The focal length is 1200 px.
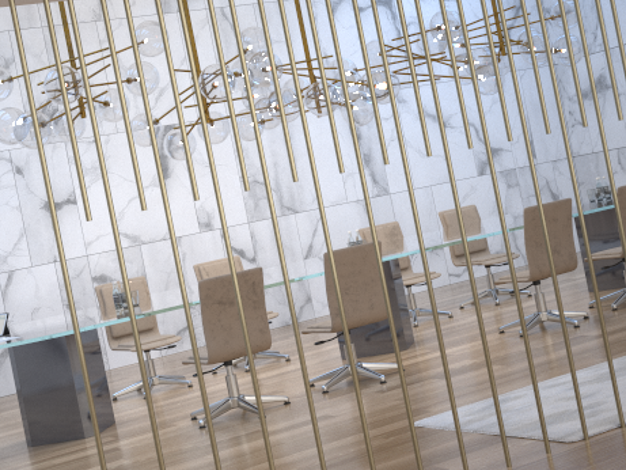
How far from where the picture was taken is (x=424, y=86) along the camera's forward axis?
1522 cm

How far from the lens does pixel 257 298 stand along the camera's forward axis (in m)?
8.27

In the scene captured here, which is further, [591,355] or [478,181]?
[478,181]

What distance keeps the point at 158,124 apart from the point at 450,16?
2577 mm

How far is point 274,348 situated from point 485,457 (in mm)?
6151

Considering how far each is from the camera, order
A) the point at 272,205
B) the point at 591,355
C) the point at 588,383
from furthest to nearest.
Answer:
1. the point at 591,355
2. the point at 588,383
3. the point at 272,205

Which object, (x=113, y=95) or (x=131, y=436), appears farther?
(x=113, y=95)

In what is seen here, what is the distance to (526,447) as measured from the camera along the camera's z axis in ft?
19.5

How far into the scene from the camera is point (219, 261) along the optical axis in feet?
36.8

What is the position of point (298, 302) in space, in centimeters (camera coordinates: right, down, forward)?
(-18, 78, 1405)

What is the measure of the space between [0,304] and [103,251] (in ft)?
4.18

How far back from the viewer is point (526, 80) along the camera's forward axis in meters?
16.1

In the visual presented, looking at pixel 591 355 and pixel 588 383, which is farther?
pixel 591 355

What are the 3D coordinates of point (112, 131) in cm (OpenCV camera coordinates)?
(-219, -114, 1301)

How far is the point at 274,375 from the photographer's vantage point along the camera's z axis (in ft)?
32.9

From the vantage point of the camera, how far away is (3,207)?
40.4ft

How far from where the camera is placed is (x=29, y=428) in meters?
8.68

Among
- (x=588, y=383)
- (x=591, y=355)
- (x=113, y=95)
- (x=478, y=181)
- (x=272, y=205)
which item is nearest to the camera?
(x=272, y=205)

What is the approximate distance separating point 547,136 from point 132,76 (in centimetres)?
807

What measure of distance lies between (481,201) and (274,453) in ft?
29.9

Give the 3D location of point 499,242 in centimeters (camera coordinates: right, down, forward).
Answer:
(236, 9, 1562)

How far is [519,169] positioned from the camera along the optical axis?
52.1ft

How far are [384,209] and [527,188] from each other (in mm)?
2256
